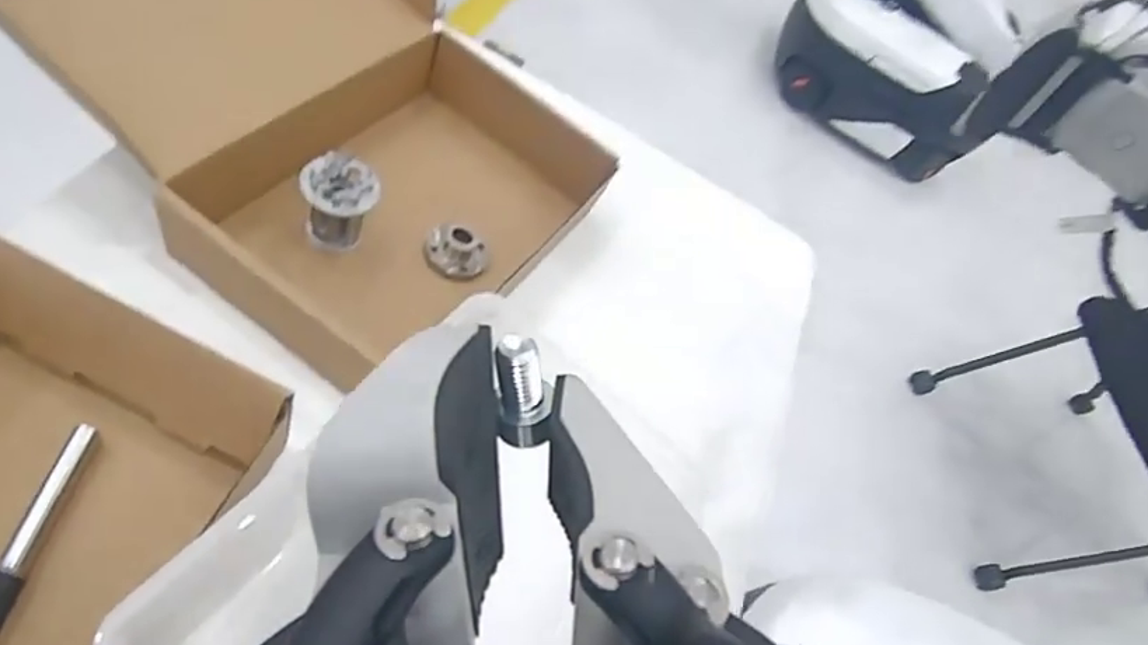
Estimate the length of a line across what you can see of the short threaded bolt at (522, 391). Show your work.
Physical span ≈ 2.2 cm
Opposite edges: (519, 337), (527, 448)
Span in the image = sqrt((527 - 519)^2 + (448 - 337)^2) = 111 px
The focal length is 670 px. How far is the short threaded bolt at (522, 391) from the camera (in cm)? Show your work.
Distance from the camera = focal length * physical span / span in the image = 670 * 2.2 / 111 = 13.3 cm
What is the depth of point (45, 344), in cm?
41.2
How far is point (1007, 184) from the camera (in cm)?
240.3
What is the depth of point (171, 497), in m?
0.417
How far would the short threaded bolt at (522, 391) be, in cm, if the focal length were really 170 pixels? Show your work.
Distance from the camera = focal length * physical span / span in the image = 170 * 2.2 / 111 = 3.4 cm
